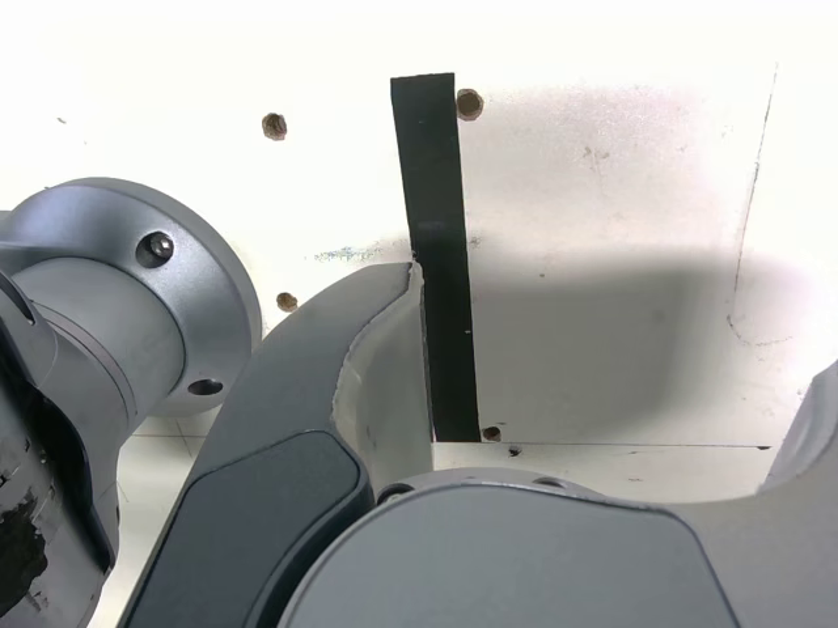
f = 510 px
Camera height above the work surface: 6.8 inches
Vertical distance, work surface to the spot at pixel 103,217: 0.6 inches
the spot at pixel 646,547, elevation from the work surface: 5.3 inches
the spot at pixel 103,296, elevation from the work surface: 1.4 inches
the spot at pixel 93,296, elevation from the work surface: 1.5 inches
